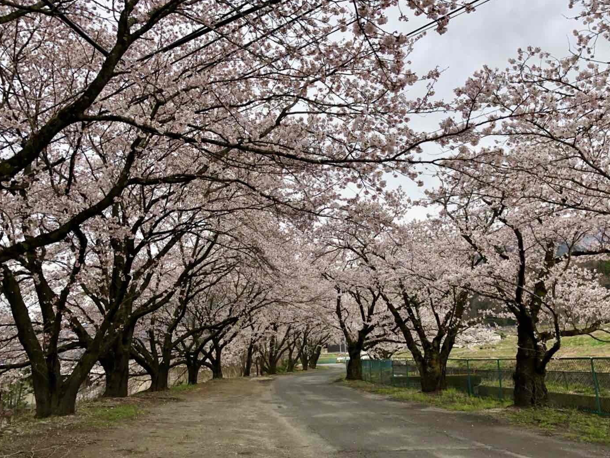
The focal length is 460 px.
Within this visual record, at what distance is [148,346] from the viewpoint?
26.3 meters

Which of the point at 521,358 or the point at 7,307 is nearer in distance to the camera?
the point at 521,358

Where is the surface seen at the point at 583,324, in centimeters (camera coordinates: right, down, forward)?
(854, 293, 1404)

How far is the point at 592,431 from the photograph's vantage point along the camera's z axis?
8.53 m

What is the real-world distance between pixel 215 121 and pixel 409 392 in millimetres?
14624

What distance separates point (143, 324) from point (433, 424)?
1279 centimetres

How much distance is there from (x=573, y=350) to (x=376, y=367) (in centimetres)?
982

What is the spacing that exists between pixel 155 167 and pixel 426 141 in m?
6.34

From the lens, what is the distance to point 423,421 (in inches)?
431

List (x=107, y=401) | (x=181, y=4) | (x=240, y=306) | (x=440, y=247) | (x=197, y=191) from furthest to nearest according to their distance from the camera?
(x=240, y=306)
(x=440, y=247)
(x=107, y=401)
(x=197, y=191)
(x=181, y=4)

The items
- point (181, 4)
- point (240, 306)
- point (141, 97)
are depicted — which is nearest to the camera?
point (181, 4)

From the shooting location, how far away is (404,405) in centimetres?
1453

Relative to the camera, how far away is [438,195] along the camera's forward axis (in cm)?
864

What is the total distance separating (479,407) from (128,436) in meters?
9.05

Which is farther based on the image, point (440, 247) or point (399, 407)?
point (440, 247)

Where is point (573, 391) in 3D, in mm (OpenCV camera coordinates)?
(6937, 4193, 11824)

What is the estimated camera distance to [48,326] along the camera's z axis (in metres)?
10.2

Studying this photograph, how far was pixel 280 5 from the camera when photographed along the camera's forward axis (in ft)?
16.5

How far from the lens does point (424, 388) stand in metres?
17.2

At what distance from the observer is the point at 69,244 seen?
35.6ft

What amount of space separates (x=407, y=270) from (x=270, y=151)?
10.4 metres

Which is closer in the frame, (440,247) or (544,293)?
(544,293)

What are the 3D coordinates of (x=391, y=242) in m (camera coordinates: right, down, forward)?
(3.32, 0.51, 17.55)
